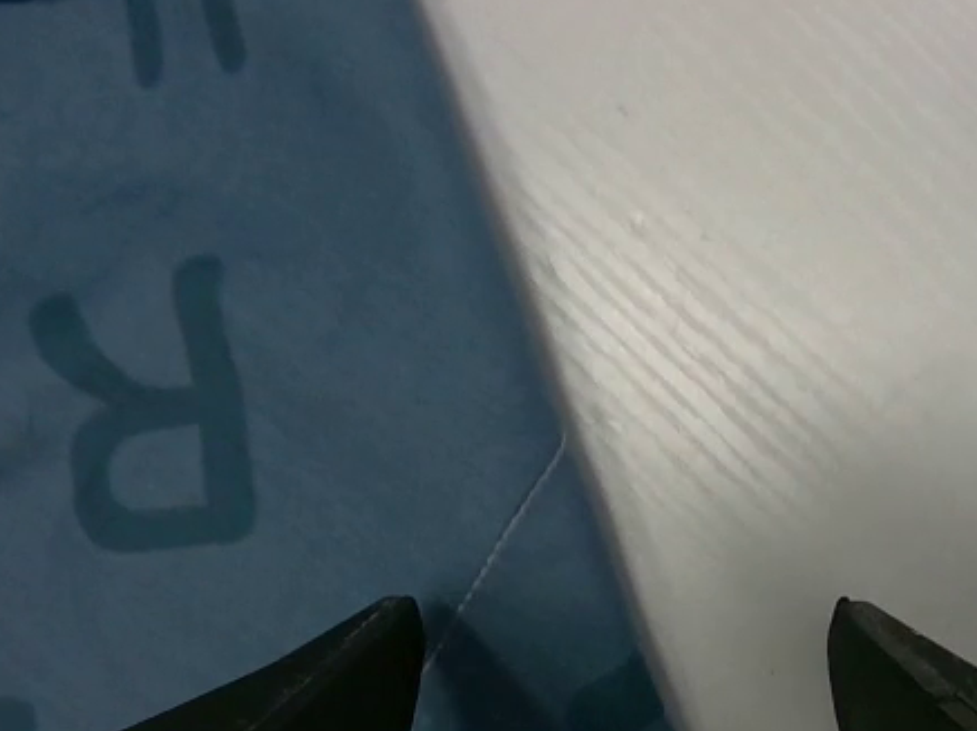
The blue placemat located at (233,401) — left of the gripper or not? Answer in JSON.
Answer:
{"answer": true}
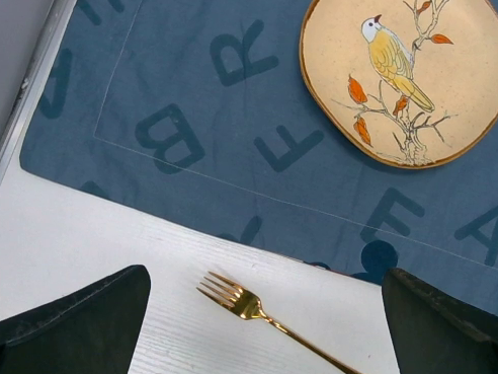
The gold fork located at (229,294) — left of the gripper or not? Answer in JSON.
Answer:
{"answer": true}
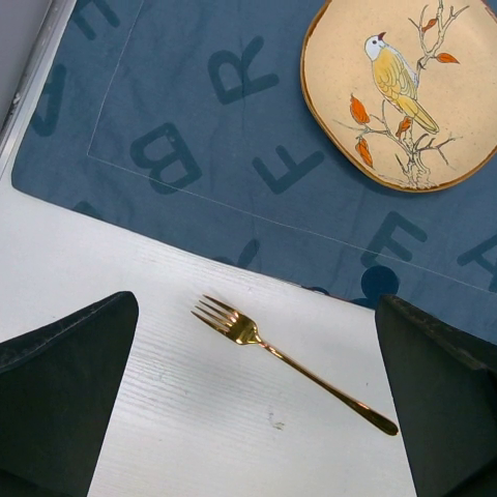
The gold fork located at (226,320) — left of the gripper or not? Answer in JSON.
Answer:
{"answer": true}
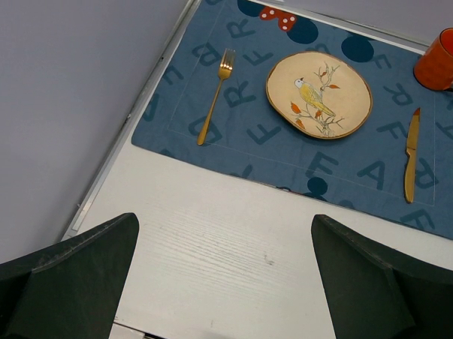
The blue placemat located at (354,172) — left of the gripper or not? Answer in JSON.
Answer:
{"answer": false}
